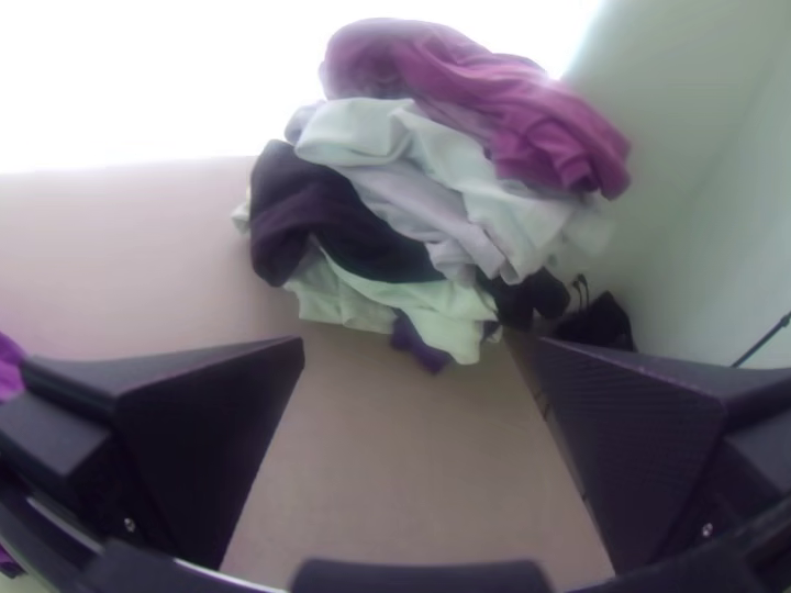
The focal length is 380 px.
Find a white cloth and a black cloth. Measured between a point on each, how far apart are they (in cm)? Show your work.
White cloth: pixel (361, 132), depth ≈ 28.8 cm
Black cloth: pixel (307, 204), depth ≈ 29.5 cm
Offset in the image plane ≈ 7.3 cm
Depth offset = 29.5 − 28.8 = 0.7 cm
Total distance = √(offset in the image plane² + depth offset²) = √(7.3² + 0.7²) = 7.3 cm
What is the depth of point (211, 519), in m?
0.05
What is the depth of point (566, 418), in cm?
8.7
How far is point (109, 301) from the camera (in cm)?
27.0
